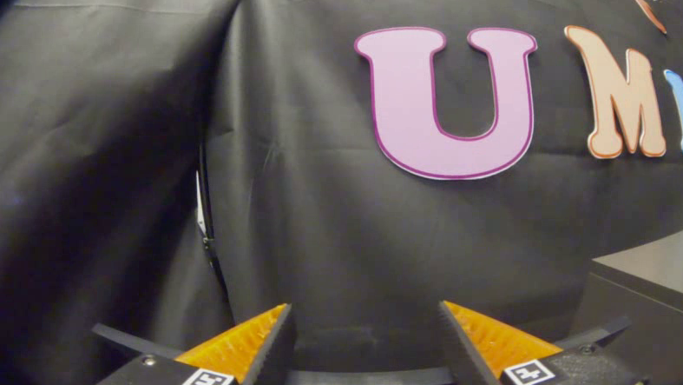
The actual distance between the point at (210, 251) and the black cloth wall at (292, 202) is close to 0.157 m.
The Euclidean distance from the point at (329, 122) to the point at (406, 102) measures 0.101 m.
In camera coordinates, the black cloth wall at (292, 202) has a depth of 0.355 m.
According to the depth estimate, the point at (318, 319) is 0.358 m from the camera.
